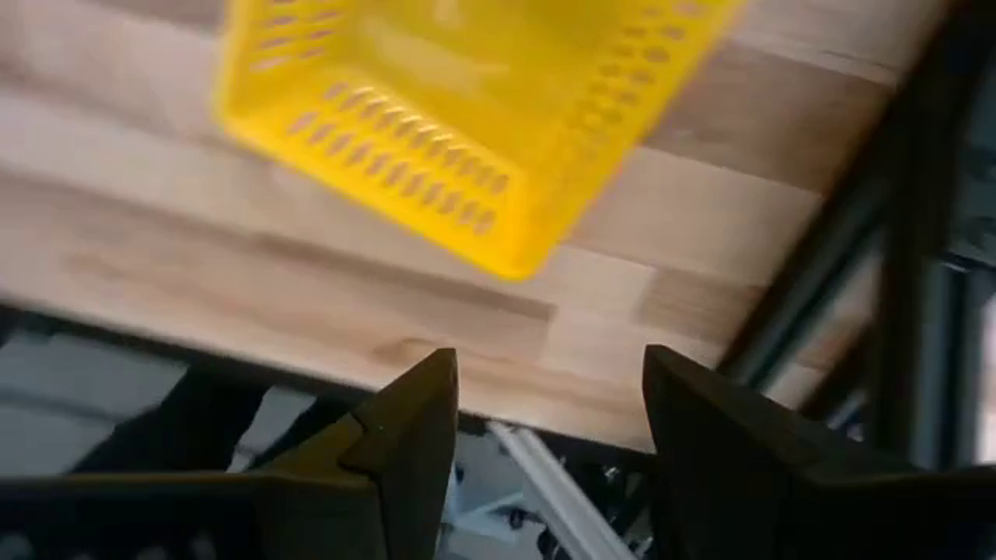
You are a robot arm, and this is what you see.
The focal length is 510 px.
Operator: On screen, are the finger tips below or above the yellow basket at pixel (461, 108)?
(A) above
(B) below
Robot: B
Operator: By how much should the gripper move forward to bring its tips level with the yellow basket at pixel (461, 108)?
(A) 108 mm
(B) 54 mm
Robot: A
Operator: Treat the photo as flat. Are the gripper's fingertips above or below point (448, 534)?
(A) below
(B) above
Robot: B
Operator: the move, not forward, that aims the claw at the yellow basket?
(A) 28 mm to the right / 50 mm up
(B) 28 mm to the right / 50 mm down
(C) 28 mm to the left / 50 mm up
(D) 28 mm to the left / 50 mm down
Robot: C
